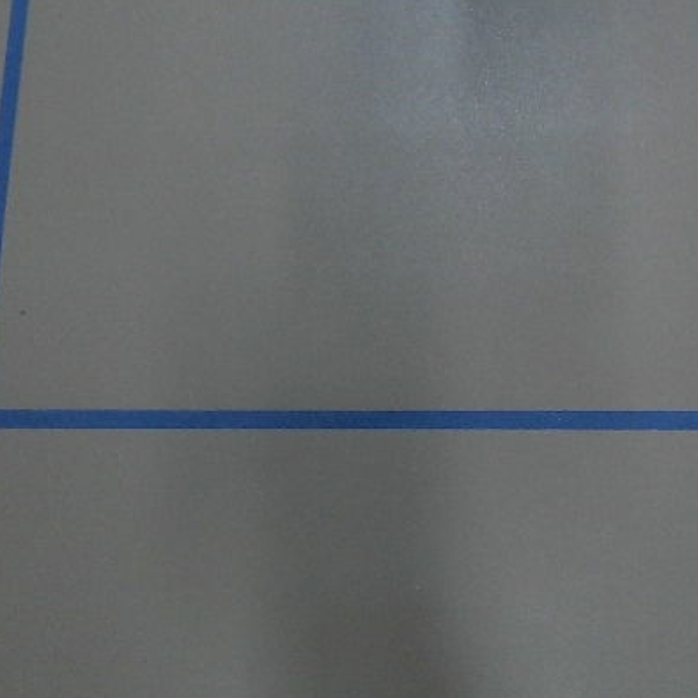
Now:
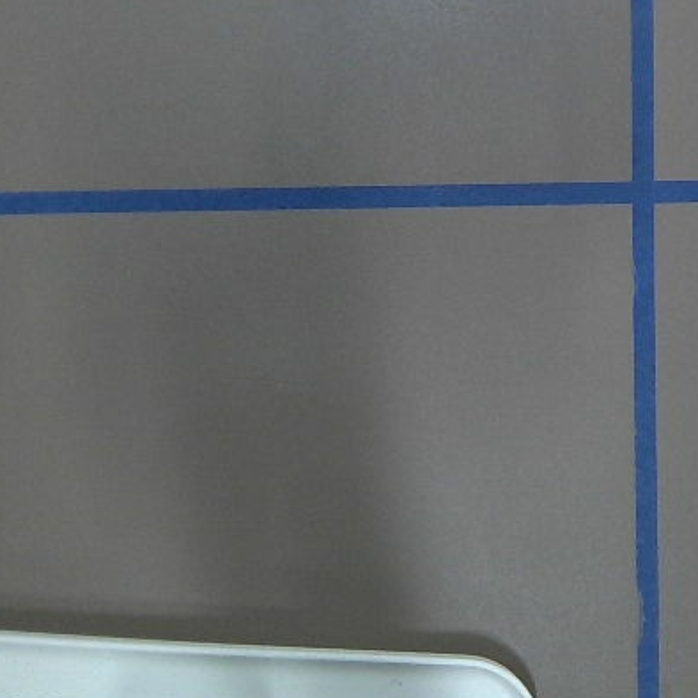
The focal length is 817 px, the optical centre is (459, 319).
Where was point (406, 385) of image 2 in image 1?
[529, 590]
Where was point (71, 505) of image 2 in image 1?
[223, 696]
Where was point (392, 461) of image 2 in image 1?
[516, 662]
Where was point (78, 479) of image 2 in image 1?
[231, 671]
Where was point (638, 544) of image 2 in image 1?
out of view
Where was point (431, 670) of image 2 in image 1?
out of view
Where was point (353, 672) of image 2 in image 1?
out of view
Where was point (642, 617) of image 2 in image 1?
out of view
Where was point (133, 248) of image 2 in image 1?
[293, 461]
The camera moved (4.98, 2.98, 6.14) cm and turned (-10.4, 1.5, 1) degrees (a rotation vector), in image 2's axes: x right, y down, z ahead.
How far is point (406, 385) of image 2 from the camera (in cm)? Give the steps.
Same point in image 1: (529, 590)
Lens distortion: small
With the camera's turn undone = (529, 590) rotated by (10.4, -1.5, -1) degrees = (508, 432)
Disparity in x = 508 − 406 = 102 px
Pixels from centre = 508 − 459 = 49 px
Depth = (focal length × move right − pixels from centre × move ahead) ÷ disparity = (817 × 4.98 − 49 × 6.14) ÷ 102 = (4068.66 − 300.86) ÷ 102 = 3767.8 ÷ 102 = 36.9 cm
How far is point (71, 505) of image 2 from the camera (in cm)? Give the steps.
Same point in image 1: (223, 696)
Lens distortion: small
With the camera's turn undone = (223, 696) rotated by (10.4, -1.5, -1) degrees = (220, 534)
Disparity in x = 220 − 71 = 149 px
Pixels from centre = 220 − 459 = -239 px
Depth = (focal length × move right − pixels from centre × move ahead) ÷ disparity = (817 × 4.98 − (-239) × 6.14) ÷ 149 = (4068.66 − (-1467.46)) ÷ 149 = 5536.12 ÷ 149 = 37.2 cm
